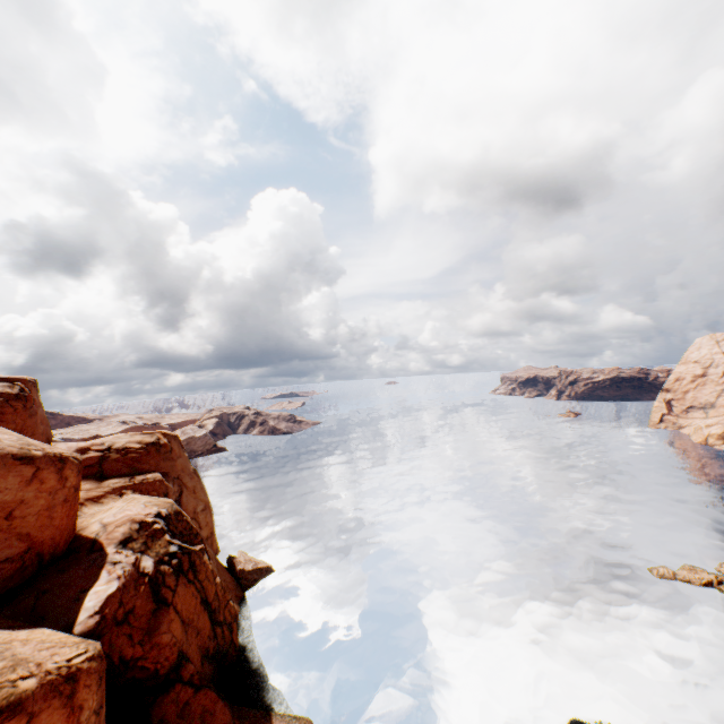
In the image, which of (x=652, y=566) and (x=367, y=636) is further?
(x=652, y=566)

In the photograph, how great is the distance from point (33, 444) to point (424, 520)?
52.3 m

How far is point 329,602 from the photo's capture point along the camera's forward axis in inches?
1634

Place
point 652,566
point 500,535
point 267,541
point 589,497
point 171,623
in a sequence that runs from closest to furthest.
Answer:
point 171,623
point 652,566
point 500,535
point 267,541
point 589,497

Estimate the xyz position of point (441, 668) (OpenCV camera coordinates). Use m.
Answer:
(6.97, 26.76, 31.66)

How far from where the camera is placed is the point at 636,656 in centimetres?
3133

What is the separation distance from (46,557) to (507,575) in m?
45.7

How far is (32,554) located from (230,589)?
2341cm

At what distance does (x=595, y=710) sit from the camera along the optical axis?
2695 centimetres

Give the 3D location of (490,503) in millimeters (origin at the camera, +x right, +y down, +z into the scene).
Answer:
(23033, 25468, 64938)

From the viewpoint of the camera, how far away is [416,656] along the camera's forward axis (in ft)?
108

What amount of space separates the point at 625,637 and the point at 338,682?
86.8 feet

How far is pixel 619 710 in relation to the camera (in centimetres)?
2683

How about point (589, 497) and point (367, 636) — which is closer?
point (367, 636)

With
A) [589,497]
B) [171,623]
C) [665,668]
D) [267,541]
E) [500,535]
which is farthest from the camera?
[589,497]

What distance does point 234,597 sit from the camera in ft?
139

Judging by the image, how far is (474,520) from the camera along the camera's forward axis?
58.9 meters

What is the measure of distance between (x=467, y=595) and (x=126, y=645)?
33.5m

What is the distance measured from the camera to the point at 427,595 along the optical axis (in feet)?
136

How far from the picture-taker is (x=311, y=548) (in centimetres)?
5412

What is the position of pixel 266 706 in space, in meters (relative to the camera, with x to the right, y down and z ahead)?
(-7.61, 27.42, 28.81)

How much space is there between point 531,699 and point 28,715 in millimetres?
32238

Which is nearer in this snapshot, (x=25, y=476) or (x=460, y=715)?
(x=25, y=476)
